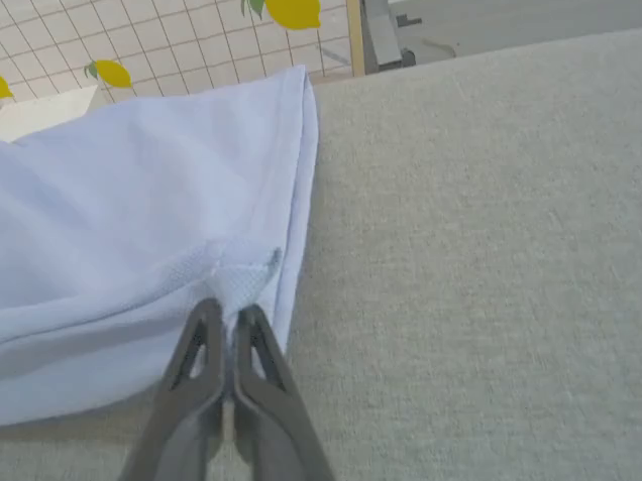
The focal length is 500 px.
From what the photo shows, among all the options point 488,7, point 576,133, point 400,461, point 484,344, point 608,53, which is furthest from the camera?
point 488,7

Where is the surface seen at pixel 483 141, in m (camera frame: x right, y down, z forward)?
(0.088, -0.055, 0.309)

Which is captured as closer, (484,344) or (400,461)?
(400,461)

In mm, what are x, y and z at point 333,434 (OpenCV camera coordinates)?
(5, 78, 203)

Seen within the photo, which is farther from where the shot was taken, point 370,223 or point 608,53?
point 608,53

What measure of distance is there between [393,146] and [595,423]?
0.582 feet

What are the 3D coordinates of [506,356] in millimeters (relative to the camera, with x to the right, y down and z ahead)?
(73, 47, 219)

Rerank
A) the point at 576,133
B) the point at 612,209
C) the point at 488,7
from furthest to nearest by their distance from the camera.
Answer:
the point at 488,7, the point at 576,133, the point at 612,209

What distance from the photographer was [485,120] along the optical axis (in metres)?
0.32

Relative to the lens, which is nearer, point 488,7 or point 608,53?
point 608,53

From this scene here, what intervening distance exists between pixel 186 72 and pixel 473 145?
0.70m

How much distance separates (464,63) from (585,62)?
0.229ft

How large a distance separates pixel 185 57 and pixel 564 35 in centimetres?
65.0

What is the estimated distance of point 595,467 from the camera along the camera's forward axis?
190 mm

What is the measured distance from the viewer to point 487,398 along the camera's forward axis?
0.21m

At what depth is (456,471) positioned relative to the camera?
7.56 inches

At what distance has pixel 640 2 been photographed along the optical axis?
984mm

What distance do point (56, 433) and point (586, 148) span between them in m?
0.30

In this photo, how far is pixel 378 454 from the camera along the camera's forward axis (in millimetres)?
197

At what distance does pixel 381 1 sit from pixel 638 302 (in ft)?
2.78

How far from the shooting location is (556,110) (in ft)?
1.05

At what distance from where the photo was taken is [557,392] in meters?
0.21

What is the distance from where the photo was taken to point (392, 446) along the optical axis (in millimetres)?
199
